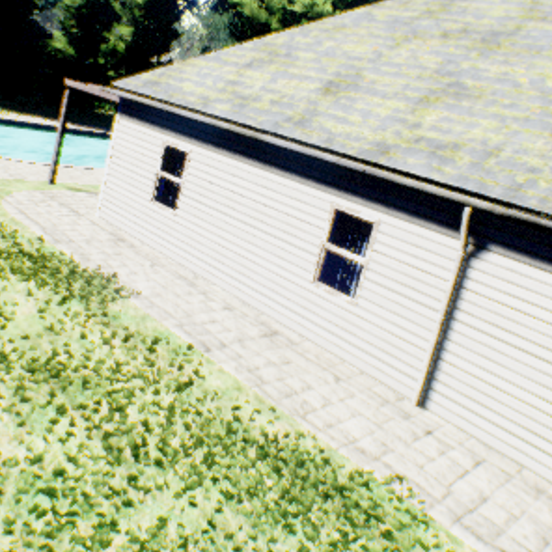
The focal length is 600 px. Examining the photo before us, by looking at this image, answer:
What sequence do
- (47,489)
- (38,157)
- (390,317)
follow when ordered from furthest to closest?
(38,157) → (390,317) → (47,489)

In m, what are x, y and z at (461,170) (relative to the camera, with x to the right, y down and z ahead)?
(2.81, -1.65, 9.17)

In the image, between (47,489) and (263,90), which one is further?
(263,90)

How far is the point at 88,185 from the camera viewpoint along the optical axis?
18.7 meters

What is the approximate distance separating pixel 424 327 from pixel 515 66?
5.24 meters

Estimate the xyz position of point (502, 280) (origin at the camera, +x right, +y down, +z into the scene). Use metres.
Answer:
(3.23, 0.00, 8.92)

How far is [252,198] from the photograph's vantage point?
1191cm

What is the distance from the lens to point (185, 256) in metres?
13.3

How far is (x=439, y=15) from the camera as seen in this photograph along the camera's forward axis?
1304 centimetres

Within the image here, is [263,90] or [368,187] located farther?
[263,90]

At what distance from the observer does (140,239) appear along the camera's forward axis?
47.0 ft

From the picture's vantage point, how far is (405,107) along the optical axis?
10733 millimetres

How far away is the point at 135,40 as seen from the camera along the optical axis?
129 feet

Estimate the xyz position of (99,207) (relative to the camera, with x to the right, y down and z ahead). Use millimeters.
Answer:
(-4665, -1832, 15376)

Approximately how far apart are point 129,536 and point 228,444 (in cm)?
189

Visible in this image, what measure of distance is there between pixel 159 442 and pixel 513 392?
16.5 feet

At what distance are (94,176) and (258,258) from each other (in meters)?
10.8

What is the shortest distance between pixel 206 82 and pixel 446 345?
7.85 m

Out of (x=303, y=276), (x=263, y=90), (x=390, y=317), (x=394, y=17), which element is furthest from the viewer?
(x=394, y=17)

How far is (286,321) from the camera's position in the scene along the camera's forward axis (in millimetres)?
11552

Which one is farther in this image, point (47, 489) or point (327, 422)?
point (327, 422)

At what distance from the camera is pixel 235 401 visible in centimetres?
845

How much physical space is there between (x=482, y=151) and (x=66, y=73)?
111 ft
